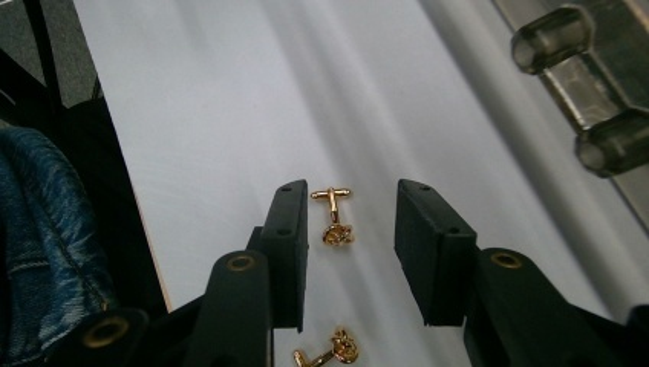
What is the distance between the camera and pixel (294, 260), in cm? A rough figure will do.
7 centimeters from the camera.
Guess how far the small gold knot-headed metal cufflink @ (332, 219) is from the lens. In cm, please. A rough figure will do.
Approximately 14 centimeters.
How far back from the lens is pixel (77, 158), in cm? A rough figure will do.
That's 24 centimeters.
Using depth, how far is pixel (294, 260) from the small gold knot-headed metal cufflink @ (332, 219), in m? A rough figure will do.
0.07 meters or so.
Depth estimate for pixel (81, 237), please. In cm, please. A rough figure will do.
Around 19 centimeters.
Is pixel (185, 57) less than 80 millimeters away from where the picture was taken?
No.
